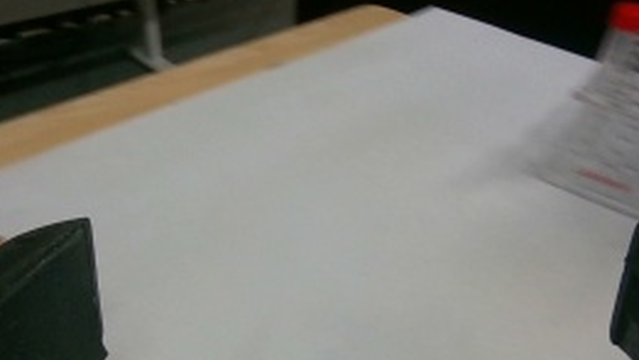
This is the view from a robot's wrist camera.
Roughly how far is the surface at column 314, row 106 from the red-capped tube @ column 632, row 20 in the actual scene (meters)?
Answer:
0.243 meters
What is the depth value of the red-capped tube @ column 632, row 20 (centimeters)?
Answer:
33.2 centimeters
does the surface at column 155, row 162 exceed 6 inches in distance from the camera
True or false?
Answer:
true
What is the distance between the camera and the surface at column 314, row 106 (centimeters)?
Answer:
47.5 centimeters
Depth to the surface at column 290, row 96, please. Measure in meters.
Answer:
0.486 meters
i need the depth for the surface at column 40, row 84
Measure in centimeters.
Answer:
174.7 centimeters
